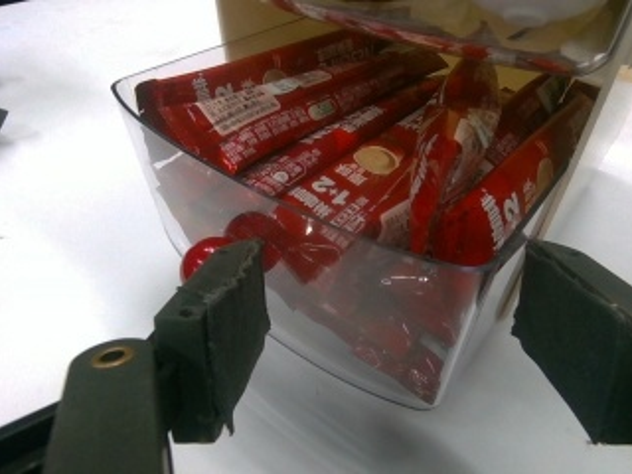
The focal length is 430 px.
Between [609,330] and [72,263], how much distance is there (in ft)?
0.66

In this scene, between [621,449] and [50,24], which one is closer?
[621,449]

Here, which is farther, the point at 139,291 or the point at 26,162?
the point at 26,162

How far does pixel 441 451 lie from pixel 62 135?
0.890ft

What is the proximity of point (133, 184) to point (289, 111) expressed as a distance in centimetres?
11.6

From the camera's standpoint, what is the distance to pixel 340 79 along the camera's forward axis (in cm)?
17.1

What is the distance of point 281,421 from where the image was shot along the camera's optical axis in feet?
0.46

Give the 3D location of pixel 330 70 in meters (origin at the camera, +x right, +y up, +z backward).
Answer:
(0.006, 0.067, -0.173)

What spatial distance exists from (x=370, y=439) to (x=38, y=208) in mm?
193

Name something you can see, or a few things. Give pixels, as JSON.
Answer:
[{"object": "clear plastic bin", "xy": [232, 212]}, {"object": "small red ball", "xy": [200, 257]}]

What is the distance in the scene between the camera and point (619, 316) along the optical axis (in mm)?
64

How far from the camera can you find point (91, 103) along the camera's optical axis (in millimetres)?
301

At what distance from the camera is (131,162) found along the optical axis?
0.25 m

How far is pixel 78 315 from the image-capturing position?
17.4cm

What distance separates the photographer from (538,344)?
85 millimetres

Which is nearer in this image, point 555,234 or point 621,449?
point 621,449

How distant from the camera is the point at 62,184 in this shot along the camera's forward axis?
23.5 cm

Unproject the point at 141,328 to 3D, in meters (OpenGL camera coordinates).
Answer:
(-0.066, -0.035, -0.168)
